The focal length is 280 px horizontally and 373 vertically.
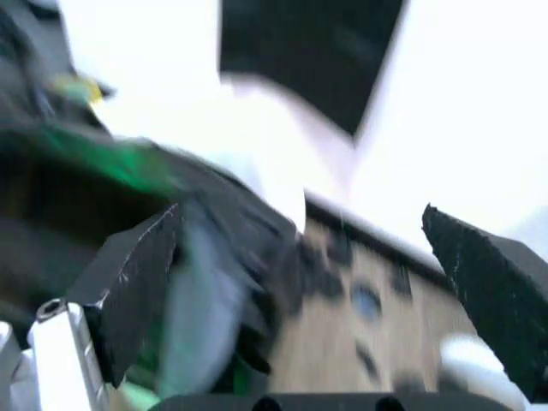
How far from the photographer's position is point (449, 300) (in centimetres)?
62.5

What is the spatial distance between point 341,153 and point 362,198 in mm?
92

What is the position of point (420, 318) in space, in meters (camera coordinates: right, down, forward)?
(0.318, 0.175, 0.585)

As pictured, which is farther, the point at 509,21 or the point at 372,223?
the point at 372,223

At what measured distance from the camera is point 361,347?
20.49 inches

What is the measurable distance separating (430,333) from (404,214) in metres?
0.191

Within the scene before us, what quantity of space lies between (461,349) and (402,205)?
0.231 metres

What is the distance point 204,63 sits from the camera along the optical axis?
0.596m

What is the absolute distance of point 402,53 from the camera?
0.457 metres

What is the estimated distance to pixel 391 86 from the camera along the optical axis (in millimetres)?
485

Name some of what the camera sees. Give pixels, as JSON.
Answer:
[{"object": "bag", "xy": [103, 197]}]

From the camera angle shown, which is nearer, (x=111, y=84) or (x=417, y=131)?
(x=417, y=131)

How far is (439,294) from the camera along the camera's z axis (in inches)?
24.81

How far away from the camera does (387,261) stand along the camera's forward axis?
646mm

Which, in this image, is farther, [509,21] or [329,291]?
[329,291]

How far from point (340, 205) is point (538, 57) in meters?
0.366

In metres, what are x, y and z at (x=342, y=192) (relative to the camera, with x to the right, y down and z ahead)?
(0.156, -0.026, 0.614)

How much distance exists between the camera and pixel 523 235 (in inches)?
20.18
